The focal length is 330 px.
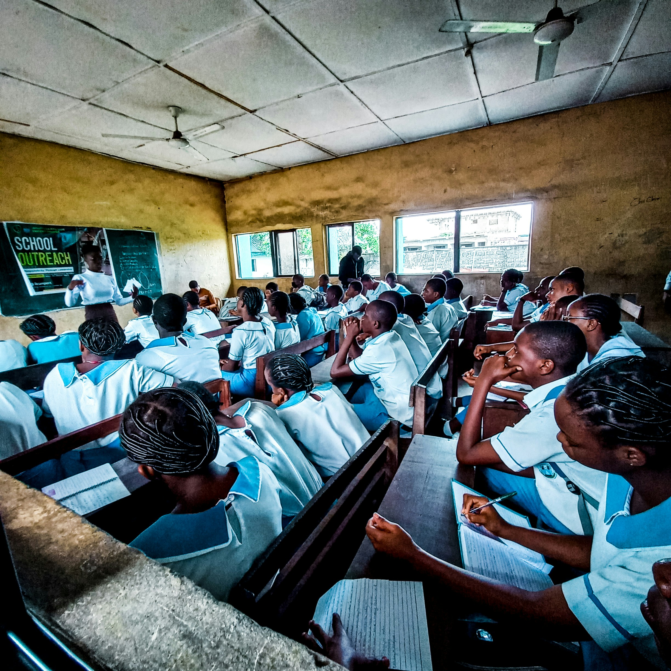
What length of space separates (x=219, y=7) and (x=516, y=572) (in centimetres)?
404

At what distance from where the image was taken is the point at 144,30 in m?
2.95

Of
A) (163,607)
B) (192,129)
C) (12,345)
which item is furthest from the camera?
(192,129)

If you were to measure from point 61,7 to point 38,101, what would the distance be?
2059 mm

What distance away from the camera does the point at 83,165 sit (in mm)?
5844

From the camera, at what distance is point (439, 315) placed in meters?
4.00

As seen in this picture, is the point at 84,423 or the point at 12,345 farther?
the point at 12,345

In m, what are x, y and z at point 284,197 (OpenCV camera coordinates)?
(-1.18, -3.22, 7.72)

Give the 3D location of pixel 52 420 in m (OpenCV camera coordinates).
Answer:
(-1.84, 0.56, 2.15)

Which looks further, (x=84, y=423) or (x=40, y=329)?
(x=40, y=329)

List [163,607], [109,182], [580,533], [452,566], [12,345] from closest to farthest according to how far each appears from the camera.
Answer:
1. [163,607]
2. [452,566]
3. [580,533]
4. [12,345]
5. [109,182]

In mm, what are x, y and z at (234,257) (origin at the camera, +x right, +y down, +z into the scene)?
(-2704, -2093, 8875)

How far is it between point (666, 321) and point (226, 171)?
870 centimetres

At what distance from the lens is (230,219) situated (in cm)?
865

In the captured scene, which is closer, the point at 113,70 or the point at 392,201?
the point at 113,70

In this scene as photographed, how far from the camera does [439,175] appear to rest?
6027mm

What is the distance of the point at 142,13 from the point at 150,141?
3.30m

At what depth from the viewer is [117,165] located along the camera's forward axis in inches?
250

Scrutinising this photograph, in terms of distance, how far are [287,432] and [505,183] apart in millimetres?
5898

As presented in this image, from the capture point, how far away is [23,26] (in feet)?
9.14

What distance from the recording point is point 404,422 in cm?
228

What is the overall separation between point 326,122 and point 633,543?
19.3 ft

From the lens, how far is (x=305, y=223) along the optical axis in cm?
760
